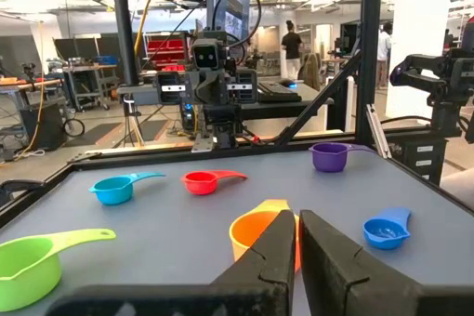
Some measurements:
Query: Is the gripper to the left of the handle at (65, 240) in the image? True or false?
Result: false
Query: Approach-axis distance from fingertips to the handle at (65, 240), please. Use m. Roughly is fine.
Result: 0.20 metres
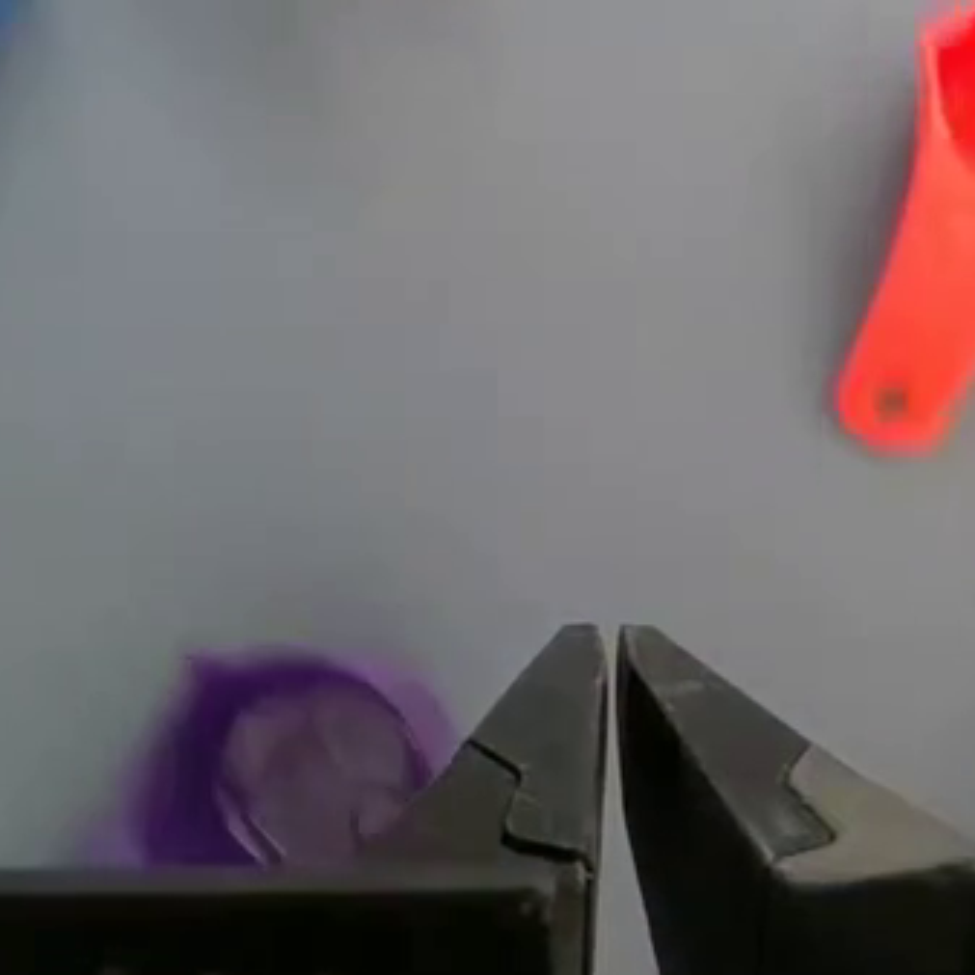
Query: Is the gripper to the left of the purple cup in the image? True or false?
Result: false
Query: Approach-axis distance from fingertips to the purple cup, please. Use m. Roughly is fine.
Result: 0.14 metres
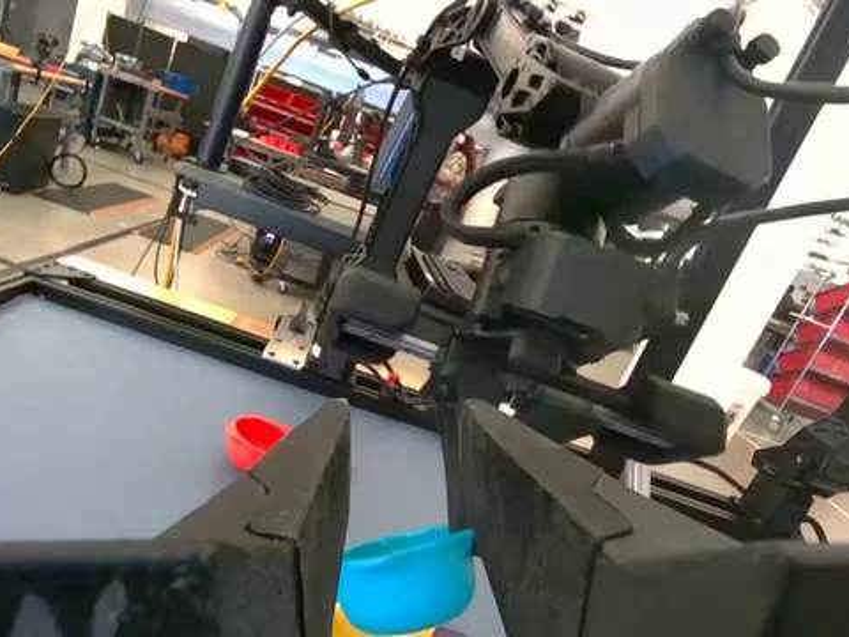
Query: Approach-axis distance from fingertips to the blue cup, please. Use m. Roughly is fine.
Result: 0.07 metres
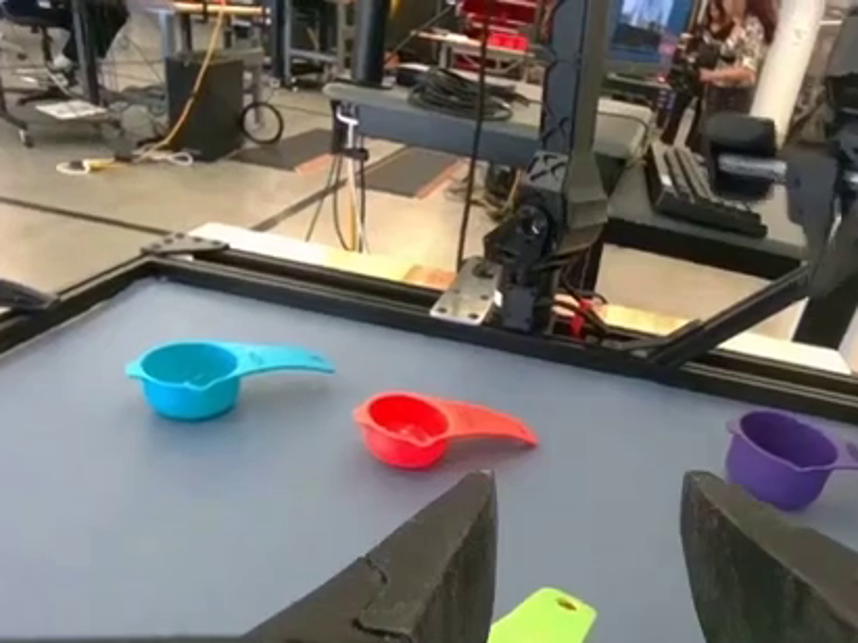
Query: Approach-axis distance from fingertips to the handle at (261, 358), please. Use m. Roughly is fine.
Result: 0.37 metres
